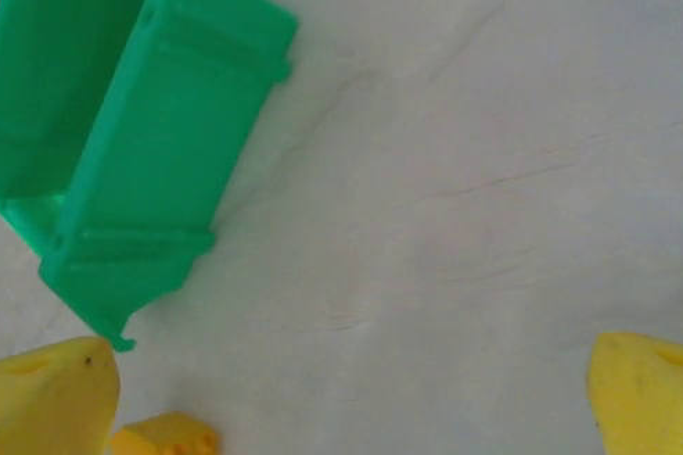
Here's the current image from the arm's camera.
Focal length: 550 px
Query: Along the direction of approach, how far does the yellow brick at 169,448 lie ahead of the tips, in metres? Leave out the unit.
Result: 0.082
Query: In the gripper frame, what's the up/down move from the current aim to the yellow brick at 169,448, in metres?
Result: down by 0.139
Query: how far left-right is the yellow brick at 169,448 relative to the hand
[metres]
Result: left by 0.074
